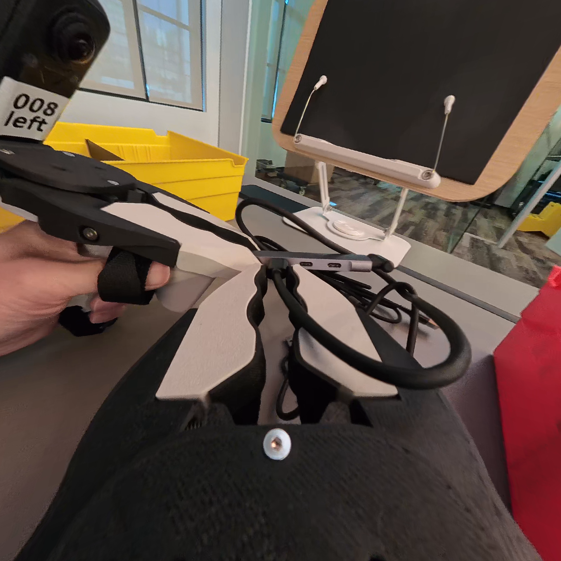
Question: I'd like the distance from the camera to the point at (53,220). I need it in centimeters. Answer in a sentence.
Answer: From where the picture was taken, the point at (53,220) is about 10.3 cm away.

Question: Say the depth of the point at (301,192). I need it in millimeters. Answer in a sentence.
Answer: The point at (301,192) is at a depth of 3325 mm.

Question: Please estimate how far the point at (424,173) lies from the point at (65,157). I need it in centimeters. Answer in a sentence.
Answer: From the point at (424,173) to the point at (65,157) it is 33.6 cm.

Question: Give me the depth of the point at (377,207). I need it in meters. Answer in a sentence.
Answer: The z-distance from the camera to the point at (377,207) is 3.670 m.

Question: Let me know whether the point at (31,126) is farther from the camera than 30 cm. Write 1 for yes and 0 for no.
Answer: 0

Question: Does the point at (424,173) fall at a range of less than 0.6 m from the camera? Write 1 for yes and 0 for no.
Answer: 1

